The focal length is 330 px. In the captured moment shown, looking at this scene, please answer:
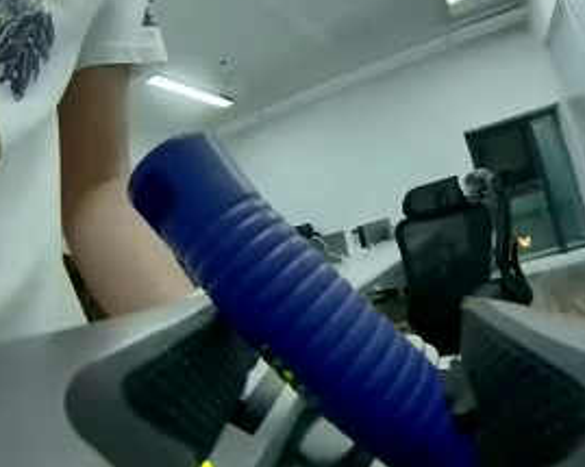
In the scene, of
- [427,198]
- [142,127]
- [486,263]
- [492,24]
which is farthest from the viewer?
[142,127]

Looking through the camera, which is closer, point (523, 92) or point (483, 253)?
point (483, 253)

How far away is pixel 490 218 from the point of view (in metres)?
1.360

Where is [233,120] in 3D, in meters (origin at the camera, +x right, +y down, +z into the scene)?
(-1.034, -1.858, 5.319)

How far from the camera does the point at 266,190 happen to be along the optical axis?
5.243 meters

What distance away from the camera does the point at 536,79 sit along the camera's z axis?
9.743 feet

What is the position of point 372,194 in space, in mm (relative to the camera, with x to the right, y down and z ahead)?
(1086, -507, 4360)

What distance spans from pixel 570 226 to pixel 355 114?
10.770 feet

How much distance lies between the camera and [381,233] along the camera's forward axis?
377.2 centimetres

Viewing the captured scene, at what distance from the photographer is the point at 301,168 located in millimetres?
4859

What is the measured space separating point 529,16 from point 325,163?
338.4cm

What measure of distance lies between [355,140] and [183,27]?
105.63 inches

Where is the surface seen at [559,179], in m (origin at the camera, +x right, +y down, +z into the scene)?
(3.318, -0.496, 3.270)

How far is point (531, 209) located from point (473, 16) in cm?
261.4

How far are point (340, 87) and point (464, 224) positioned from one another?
3.439 m

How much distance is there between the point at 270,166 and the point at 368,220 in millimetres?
1783

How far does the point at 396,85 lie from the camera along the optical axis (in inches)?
153.43

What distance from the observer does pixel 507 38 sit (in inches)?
118.17

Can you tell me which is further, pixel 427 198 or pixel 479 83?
pixel 479 83

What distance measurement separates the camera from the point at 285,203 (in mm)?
5088

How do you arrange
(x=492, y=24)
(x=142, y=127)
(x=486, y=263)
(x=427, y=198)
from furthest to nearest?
(x=142, y=127), (x=492, y=24), (x=427, y=198), (x=486, y=263)

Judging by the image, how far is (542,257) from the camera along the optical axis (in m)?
3.483

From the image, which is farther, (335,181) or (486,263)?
(335,181)
